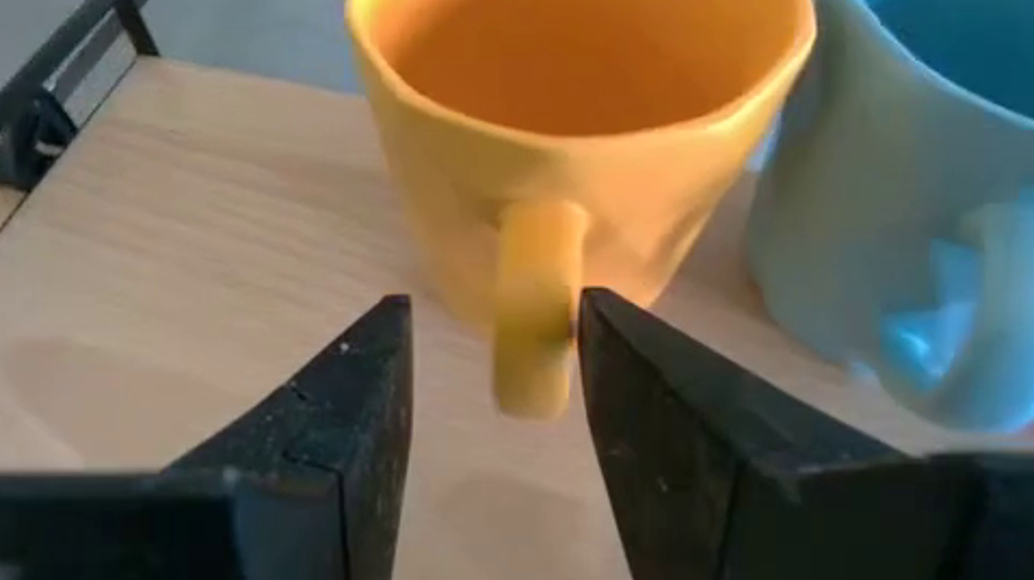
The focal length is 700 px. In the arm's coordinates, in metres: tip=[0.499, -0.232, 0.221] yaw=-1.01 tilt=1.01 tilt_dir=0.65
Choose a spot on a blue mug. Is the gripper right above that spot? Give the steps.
Blue mug: at (937, 217)
Spot straight below the gripper: (497, 347)
Error right in the image ~ 0.077 m
Error up in the image ~ 0.020 m
Image right, in the arm's axes = (cos(yaw), sin(yaw)) = (cos(-1.01), sin(-1.01)) = (0.532, -0.847)
Image up, in the arm's axes = (-sin(yaw), cos(yaw)) = (0.847, 0.532)
Move = error right * image right + error up * image up = 0.077 * (0.532, -0.847) + 0.020 * (0.847, 0.532) = (0.058, -0.055) m
New position = tip + move = (0.499, -0.232) + (0.058, -0.055) = (0.557, -0.287) m
Distance to move = sqrt(0.058**2 + (-0.055)**2) = 0.080 m
Lined up (within 0.02 m)? 0.080 >= 0.02, so no
